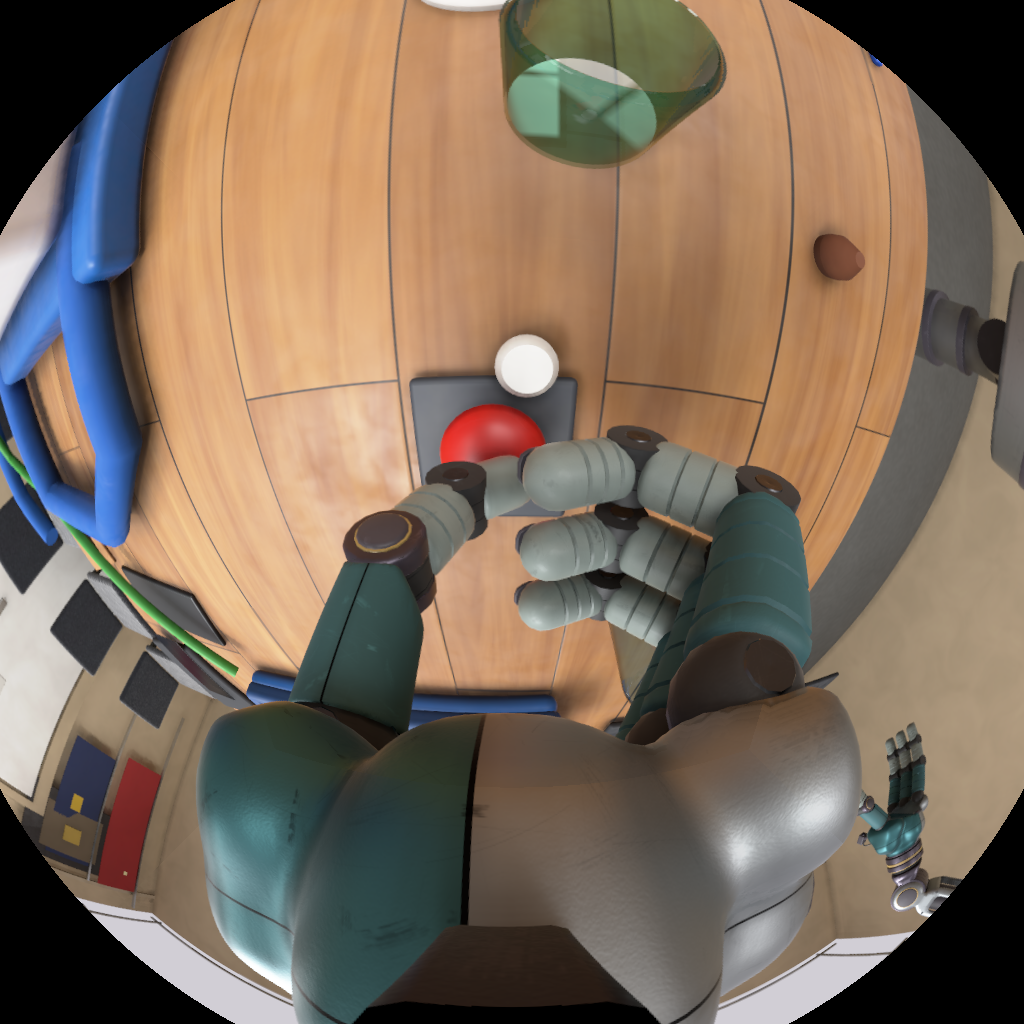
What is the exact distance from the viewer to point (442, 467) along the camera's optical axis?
17.9 centimetres

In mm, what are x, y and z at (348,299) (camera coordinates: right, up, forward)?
(-100, 130, 171)

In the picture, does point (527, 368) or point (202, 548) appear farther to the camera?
point (202, 548)

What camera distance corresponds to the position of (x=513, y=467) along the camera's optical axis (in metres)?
0.183

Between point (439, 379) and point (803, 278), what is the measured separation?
267 millimetres

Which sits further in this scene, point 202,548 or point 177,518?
point 202,548

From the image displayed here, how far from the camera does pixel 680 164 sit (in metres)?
0.116

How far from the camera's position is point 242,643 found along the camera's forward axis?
1.364 feet

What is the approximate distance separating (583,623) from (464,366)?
27.2 centimetres

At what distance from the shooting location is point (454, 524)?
15.2cm

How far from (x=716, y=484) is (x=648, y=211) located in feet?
0.548

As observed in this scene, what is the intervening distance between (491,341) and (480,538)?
151 millimetres

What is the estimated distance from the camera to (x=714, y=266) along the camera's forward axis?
0.154 m

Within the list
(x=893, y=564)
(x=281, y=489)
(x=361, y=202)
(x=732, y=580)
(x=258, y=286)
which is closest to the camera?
(x=732, y=580)

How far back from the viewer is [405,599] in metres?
0.111

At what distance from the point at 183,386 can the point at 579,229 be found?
0.321 m

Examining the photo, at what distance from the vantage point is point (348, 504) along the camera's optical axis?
10.24 inches

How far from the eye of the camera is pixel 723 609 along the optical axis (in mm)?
63

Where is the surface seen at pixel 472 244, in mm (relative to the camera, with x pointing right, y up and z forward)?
(-22, 150, 156)

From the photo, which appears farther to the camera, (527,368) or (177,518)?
(177,518)

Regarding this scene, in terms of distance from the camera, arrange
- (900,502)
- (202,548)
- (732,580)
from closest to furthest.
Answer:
(732,580) < (202,548) < (900,502)

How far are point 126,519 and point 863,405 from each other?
0.770m

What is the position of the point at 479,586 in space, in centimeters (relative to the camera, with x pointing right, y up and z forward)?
(-2.9, -6.8, 31.3)
